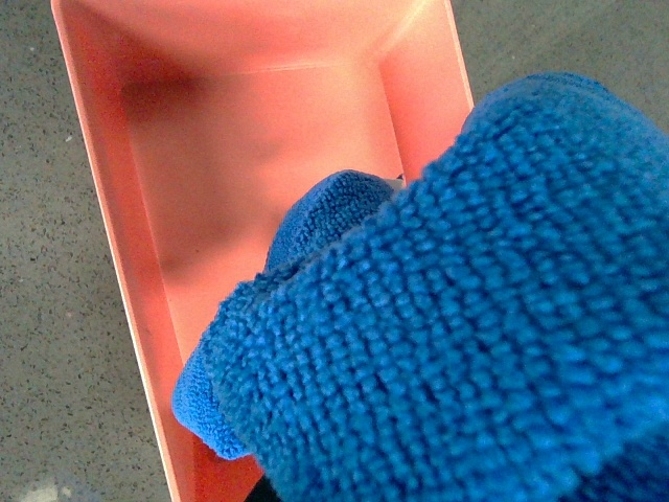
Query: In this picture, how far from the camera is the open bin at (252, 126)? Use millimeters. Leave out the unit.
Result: 352
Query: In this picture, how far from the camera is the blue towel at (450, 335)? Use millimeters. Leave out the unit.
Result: 53
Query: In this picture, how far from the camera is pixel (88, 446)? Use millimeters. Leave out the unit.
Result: 296
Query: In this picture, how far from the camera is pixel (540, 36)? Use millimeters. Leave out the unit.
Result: 459
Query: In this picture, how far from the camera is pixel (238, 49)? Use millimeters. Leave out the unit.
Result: 314
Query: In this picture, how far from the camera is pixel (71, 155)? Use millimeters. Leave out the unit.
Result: 309
